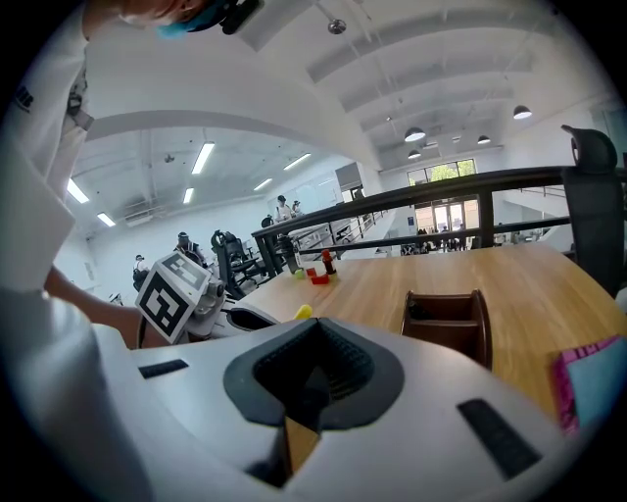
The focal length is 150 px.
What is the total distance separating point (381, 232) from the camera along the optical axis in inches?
156.62

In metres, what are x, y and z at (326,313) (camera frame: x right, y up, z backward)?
(0.027, -0.182, -0.386)

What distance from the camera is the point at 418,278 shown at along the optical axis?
386 millimetres

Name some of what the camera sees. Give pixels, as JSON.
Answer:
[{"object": "container", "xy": [447, 319]}]

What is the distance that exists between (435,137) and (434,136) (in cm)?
5.2

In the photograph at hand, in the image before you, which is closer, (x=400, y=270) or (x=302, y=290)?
(x=400, y=270)

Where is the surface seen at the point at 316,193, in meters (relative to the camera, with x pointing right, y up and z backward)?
(-0.005, 2.004, -5.349)

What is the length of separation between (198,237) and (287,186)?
3940 millimetres

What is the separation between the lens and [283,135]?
1768 mm

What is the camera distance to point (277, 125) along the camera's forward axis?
149.2 centimetres

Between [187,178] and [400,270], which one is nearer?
[400,270]

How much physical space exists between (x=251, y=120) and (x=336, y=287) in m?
1.85

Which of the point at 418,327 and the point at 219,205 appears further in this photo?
the point at 219,205

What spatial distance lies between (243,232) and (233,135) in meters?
3.63

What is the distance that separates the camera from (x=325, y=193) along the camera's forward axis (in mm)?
5260

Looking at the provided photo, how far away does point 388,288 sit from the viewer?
1.307 ft

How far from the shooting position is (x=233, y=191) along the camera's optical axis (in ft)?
17.40

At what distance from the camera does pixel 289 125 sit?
1.65 m
